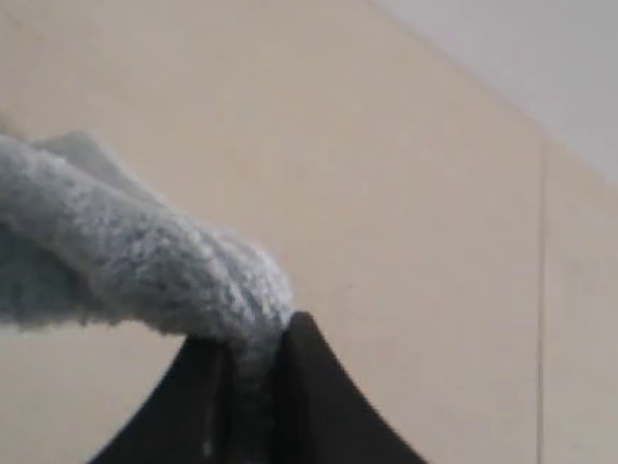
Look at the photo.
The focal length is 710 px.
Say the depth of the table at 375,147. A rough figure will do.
58 centimeters
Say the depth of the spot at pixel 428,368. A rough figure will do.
52 centimeters
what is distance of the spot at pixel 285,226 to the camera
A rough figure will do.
49 centimeters
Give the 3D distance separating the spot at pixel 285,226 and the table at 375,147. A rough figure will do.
13 centimeters
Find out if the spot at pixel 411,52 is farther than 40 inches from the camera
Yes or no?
No
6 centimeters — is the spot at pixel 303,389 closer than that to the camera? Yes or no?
No
